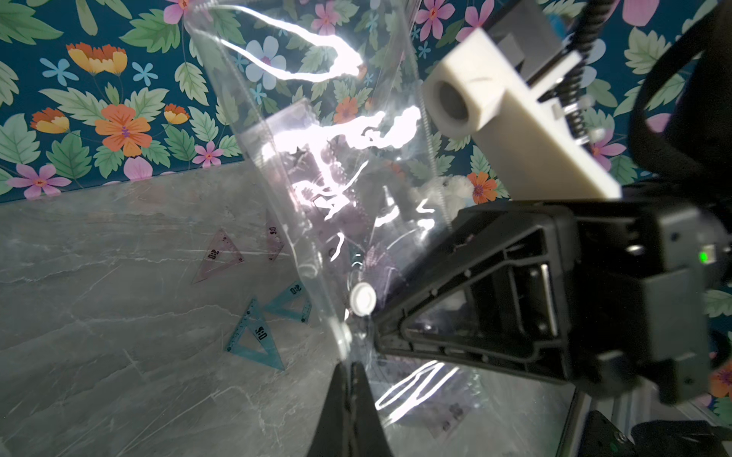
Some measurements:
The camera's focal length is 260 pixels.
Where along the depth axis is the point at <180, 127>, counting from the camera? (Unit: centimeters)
47.9

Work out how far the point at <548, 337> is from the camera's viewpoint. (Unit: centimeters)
9.9

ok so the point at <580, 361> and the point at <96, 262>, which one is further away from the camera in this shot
point at <96, 262>

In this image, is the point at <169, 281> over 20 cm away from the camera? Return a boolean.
true

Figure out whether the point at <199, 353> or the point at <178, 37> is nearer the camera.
point at <199, 353>

